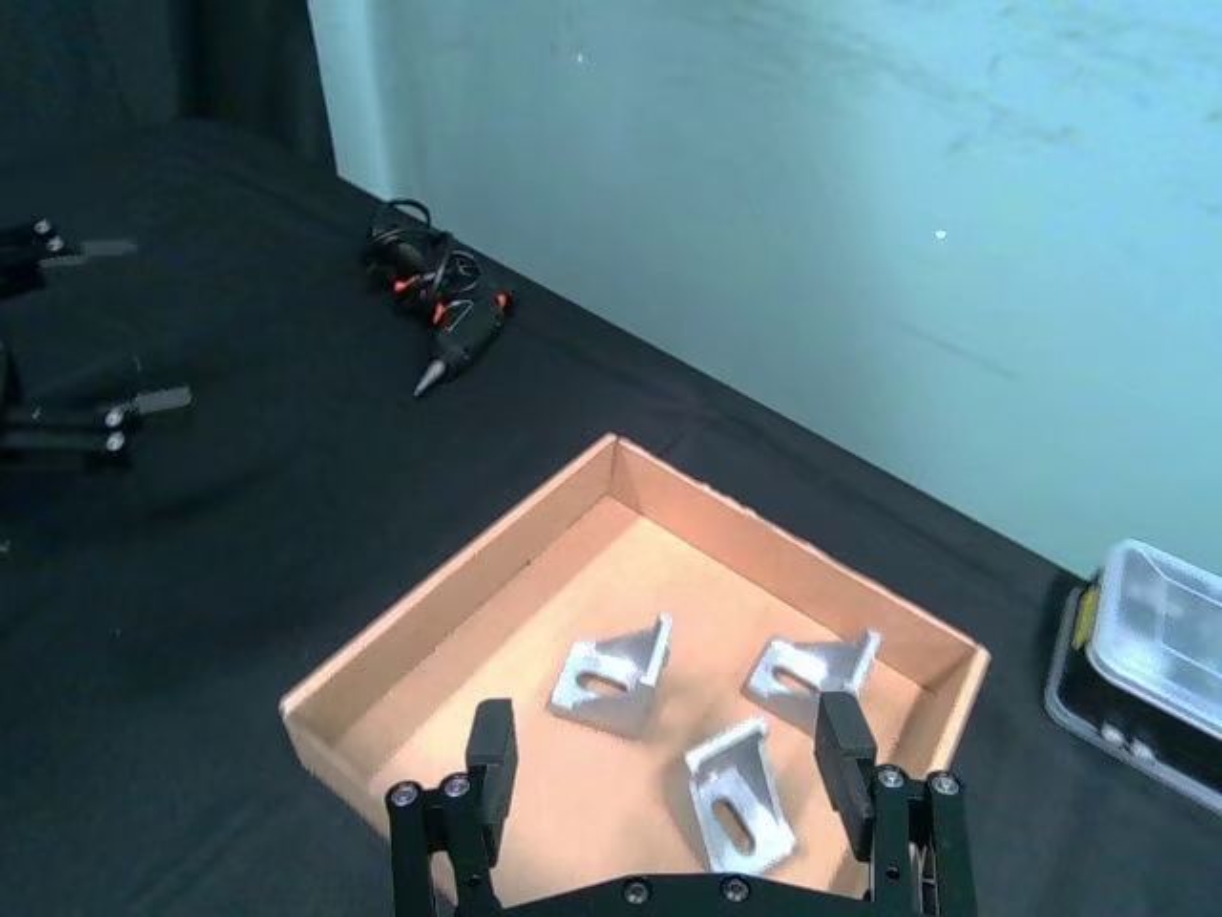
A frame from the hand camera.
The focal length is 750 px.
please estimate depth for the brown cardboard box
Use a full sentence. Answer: From the viewpoint of this photo, the brown cardboard box is 38.7 cm away.
